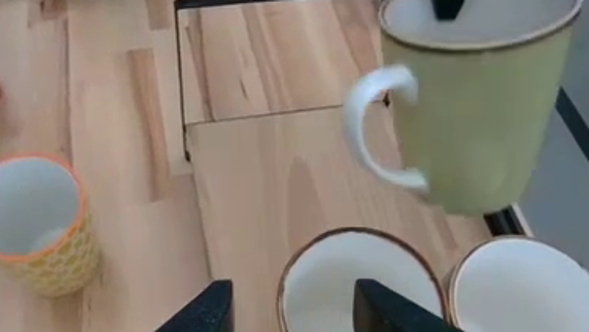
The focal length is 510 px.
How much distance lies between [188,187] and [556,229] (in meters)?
1.40

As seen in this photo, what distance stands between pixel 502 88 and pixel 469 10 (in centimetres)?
6.8

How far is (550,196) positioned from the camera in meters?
1.63

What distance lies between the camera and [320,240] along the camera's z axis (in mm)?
293

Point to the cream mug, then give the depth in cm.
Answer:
(323, 299), 27.7 cm

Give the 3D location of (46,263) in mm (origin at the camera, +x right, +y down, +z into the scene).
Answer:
(-174, 68, 337)

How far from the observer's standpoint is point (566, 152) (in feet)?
5.74

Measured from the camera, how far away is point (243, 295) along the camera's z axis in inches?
15.25

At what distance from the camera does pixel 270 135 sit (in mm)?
478

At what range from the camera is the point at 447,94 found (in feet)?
0.87

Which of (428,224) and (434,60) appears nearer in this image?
(434,60)

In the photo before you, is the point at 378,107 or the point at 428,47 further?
the point at 378,107

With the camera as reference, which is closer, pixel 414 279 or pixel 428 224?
pixel 414 279

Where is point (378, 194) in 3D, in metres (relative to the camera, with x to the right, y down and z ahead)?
(0.073, 0.026, 0.456)

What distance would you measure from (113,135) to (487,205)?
36.4 centimetres

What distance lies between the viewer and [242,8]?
2.105 feet

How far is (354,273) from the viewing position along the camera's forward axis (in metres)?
0.29

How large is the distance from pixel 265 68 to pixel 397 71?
33.6 cm
